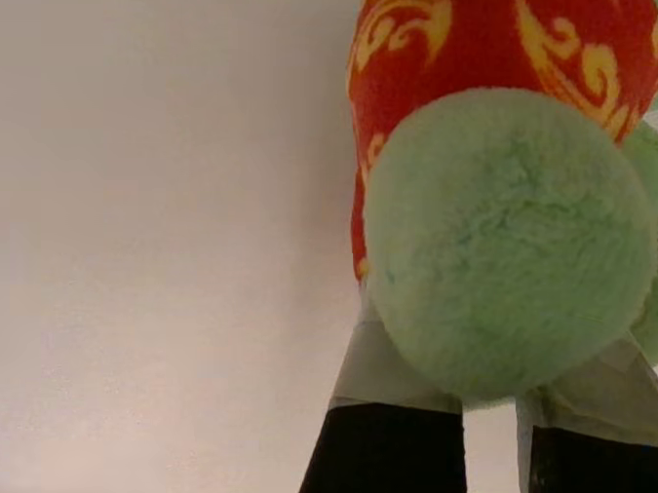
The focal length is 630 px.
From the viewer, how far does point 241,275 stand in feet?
0.675

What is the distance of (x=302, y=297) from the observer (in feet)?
0.680

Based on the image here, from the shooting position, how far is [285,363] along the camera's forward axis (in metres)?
0.205

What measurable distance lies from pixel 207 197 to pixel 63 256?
0.045 meters

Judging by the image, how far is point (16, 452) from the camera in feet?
0.639

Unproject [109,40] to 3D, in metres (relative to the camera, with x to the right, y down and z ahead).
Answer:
(-0.068, -0.065, 0.207)

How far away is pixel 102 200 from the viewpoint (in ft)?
0.665

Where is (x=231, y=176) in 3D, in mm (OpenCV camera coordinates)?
(-30, -22, 208)

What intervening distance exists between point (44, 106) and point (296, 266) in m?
0.090

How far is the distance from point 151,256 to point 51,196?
0.034 metres

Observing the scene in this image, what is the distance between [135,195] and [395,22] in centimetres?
12.1

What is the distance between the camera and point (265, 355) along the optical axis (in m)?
0.204

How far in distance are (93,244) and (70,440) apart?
0.058 metres

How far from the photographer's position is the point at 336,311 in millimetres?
208

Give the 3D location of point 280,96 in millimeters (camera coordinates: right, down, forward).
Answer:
(-15, -50, 212)

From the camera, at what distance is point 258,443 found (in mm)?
202

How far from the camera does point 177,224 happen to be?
205 millimetres
